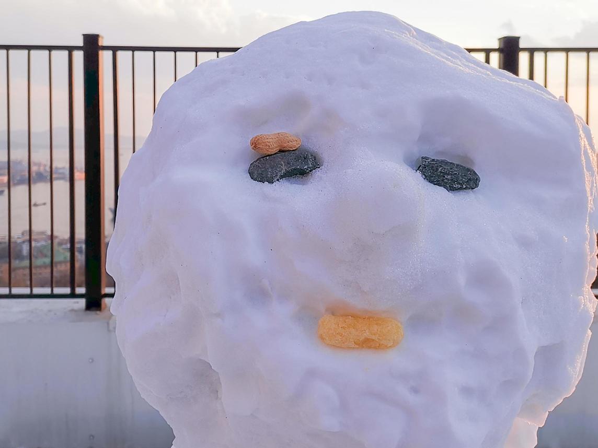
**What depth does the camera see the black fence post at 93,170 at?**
Approx. 4.15 m

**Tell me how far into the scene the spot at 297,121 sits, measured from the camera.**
Approx. 2.26 m

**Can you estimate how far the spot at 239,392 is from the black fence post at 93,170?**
Approx. 2.24 m

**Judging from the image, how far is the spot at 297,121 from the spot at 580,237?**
Approx. 0.68 m

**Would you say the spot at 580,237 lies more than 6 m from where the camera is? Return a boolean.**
False

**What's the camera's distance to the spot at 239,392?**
Approx. 2.15 m

